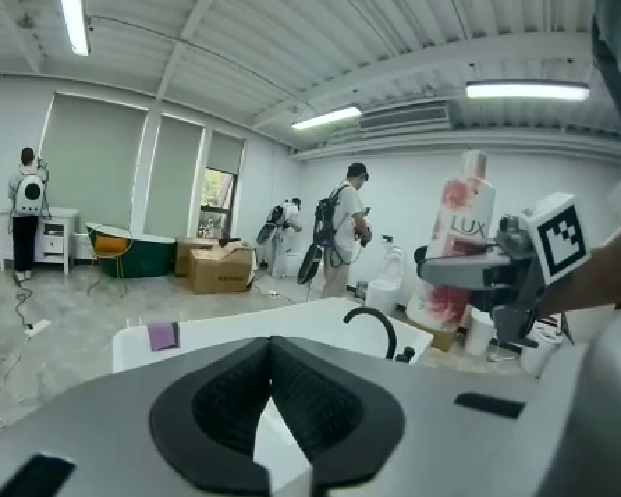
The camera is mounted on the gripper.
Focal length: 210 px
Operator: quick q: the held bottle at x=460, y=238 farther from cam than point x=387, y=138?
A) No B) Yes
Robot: A
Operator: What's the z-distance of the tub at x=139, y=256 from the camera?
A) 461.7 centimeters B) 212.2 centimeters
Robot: B
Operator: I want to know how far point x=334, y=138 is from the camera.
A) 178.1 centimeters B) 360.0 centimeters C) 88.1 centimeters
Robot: B
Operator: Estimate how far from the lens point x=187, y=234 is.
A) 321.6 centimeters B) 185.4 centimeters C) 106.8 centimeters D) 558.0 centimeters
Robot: A
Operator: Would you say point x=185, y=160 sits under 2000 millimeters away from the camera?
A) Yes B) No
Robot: B
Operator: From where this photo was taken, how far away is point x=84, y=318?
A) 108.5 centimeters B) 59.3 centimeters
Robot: A
